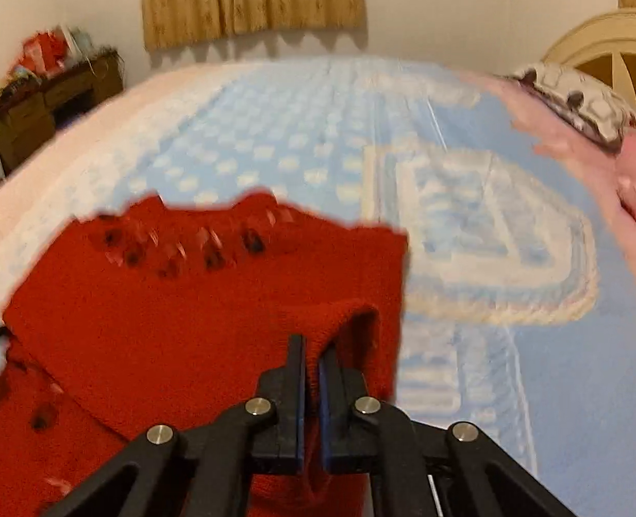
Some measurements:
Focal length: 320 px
Query: Which one is more distant from the lens: point 265,508 or point 515,343?
Result: I think point 515,343.
Query: Tell me: point 111,41 or point 569,146, which is nearer the camera?
Result: Point 569,146 is closer.
Query: Guess how far point 91,87 is from the lens. A rough figure will do.
Result: I'd estimate 165 cm.
Query: Could you estimate how far point 197,19 is from the camera? A rough figure will do.
Result: The depth is 164 cm.
Query: What's the distance to point 374,195 from the camera position? A rough figure will do.
Result: Estimated at 36 cm.
